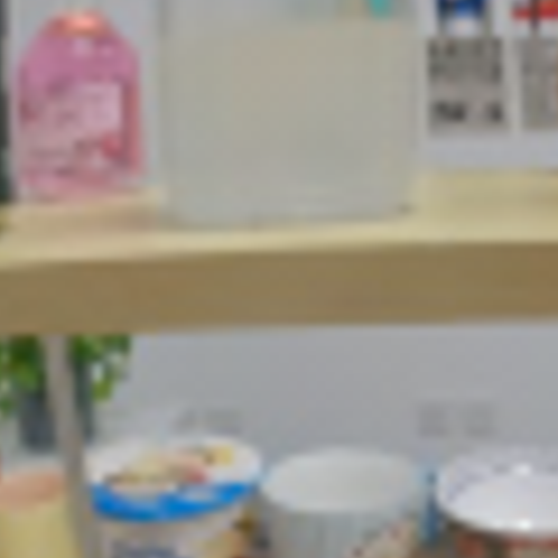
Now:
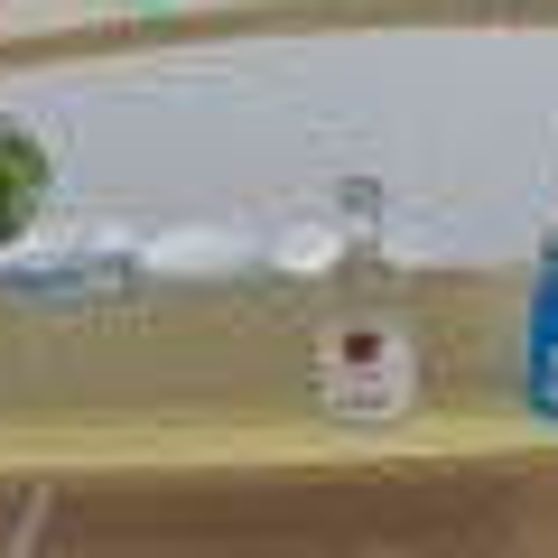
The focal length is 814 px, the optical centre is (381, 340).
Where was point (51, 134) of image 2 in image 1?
hidden
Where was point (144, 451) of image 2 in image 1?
out of view
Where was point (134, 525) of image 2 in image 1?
out of view
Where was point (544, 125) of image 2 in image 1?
out of view
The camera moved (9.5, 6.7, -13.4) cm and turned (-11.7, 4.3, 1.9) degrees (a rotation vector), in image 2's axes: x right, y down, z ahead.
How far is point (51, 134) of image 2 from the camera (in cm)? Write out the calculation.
In image 1: hidden, so can't triangulate
Depth by eye ≈ 200.5 cm
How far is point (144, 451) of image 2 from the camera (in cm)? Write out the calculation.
In image 1: out of view, so can't triangulate
Depth by eye ≈ 31.9 cm
